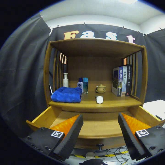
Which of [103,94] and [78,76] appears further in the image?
[78,76]

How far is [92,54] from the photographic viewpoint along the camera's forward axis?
61.0cm

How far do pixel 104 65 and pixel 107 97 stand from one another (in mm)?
354

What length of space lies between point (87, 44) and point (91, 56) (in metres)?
0.28

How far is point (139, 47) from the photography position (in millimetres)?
303

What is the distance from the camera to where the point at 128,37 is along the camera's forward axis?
3.346 ft

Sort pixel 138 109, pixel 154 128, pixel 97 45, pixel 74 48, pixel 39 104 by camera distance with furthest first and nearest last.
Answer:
pixel 39 104
pixel 74 48
pixel 97 45
pixel 138 109
pixel 154 128

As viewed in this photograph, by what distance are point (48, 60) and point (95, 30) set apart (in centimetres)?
125.7

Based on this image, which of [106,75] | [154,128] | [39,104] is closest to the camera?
[154,128]

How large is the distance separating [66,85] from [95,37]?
3.528ft

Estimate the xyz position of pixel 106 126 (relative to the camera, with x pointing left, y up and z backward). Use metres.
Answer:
(-0.108, -0.264, -0.314)

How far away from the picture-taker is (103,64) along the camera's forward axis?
67.2 cm

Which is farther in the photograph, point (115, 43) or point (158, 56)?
point (158, 56)

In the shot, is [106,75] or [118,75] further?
[106,75]

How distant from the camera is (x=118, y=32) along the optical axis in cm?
103.4

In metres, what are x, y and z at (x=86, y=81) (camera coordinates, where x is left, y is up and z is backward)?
(-0.035, 0.011, -0.595)

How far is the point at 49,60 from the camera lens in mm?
373

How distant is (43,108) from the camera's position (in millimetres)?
1038

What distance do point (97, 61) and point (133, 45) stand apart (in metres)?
0.40

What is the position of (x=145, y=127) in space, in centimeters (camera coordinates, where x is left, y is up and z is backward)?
(-8.2, -7.4, -5.8)

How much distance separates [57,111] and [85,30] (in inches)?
56.98

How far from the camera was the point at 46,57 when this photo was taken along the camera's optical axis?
34.7 cm

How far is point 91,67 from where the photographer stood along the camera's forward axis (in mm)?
687
